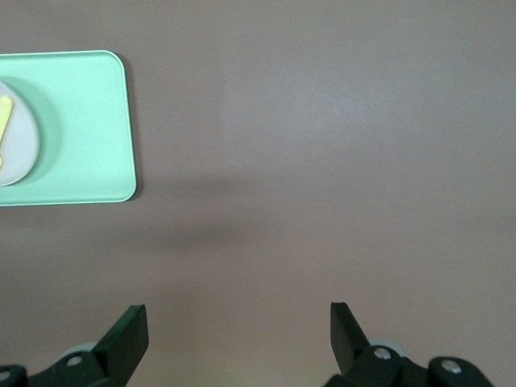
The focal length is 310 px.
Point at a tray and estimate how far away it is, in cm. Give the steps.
Location: (74, 92)
Edges: (63, 52), (68, 202)
Size in pixels = √((68 − 63)² + (202 − 52)²) = 150 px
True size ≈ 26.7 cm
Depth = focal length × true size ÷ size in pixels = 310 × 26.7 ÷ 150 = 55.2 cm
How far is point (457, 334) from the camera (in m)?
0.62
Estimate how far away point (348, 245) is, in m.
0.59
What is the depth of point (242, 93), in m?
0.55
